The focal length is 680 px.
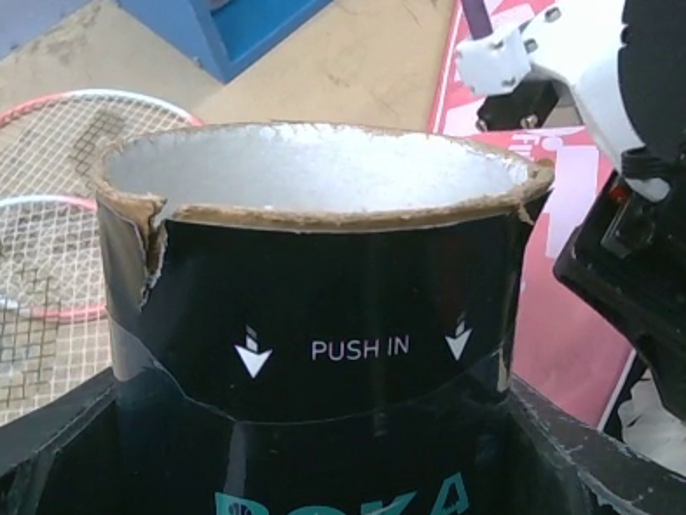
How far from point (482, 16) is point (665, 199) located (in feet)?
0.272

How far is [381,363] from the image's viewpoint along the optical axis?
8.3 cm

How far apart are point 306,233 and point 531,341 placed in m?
0.311

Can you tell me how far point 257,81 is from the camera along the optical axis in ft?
1.796

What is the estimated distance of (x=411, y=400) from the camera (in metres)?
0.086

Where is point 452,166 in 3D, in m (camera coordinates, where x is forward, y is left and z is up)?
(0.112, -0.018, 0.015)

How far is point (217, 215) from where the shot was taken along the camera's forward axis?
78 millimetres

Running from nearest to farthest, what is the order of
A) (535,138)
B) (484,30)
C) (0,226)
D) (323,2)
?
(484,30), (535,138), (0,226), (323,2)

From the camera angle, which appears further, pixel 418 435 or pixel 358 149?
pixel 358 149

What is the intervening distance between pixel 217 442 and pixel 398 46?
1.622 ft

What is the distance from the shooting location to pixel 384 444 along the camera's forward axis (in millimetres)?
86

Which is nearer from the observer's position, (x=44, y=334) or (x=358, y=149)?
(x=358, y=149)

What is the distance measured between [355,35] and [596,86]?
382 millimetres

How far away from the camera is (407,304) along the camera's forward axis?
0.266 feet

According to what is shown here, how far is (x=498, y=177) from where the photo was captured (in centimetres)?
10.2

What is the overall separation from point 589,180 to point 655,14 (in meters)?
0.278

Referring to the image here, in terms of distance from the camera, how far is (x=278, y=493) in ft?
0.285

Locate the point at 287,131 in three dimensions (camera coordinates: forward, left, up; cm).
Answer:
(13.1, 1.1, 2.4)

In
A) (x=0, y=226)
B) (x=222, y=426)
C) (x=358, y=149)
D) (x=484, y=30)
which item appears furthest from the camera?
(x=0, y=226)

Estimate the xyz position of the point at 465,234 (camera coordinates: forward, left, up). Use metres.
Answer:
(0.081, -0.015, 0.003)

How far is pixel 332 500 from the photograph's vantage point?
0.285ft

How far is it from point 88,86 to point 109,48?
0.046 m

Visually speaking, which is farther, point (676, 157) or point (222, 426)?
point (676, 157)
